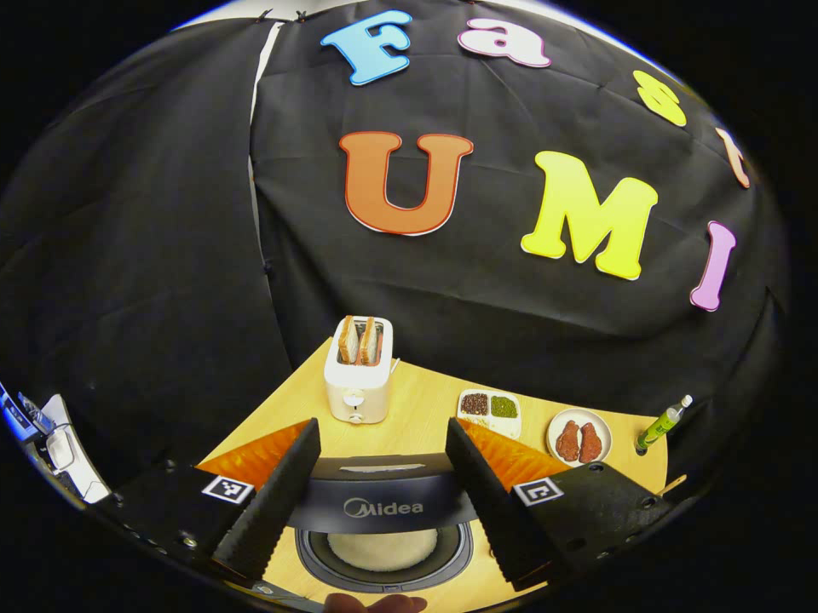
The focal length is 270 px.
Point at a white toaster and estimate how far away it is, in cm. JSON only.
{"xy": [356, 384], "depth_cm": 41.0}
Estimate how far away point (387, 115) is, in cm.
48.6
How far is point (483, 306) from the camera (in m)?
0.644
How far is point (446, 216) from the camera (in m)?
0.585
